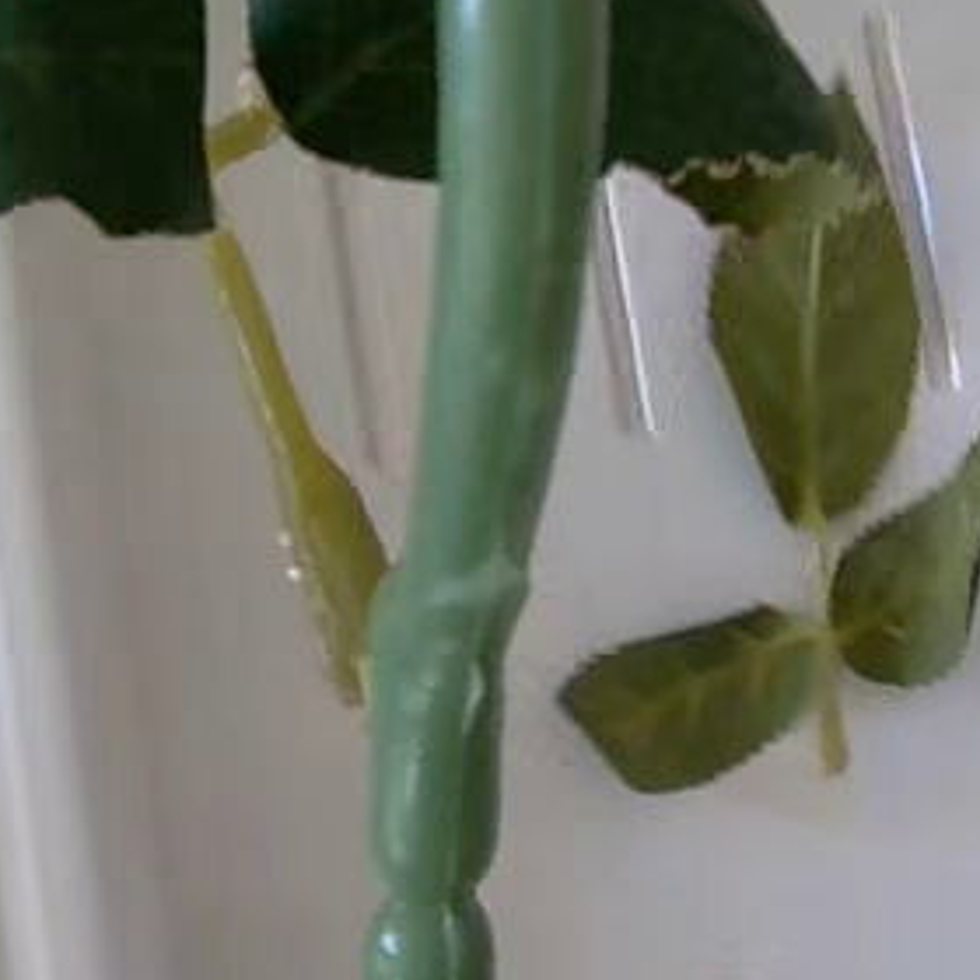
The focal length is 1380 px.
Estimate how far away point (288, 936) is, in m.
0.234
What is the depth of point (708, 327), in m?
0.244
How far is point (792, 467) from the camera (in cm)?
24.3
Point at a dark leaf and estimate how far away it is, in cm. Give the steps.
Pixel: (694, 705)
Endpoints: (590, 735), (819, 669)
Apparent size = √((819 - 590)² + (735 - 669)²) = 238 px
True size ≈ 4.2 cm
Distance = focal length · true size / apparent size = 1380 · 4.2 / 238 = 24.4 cm
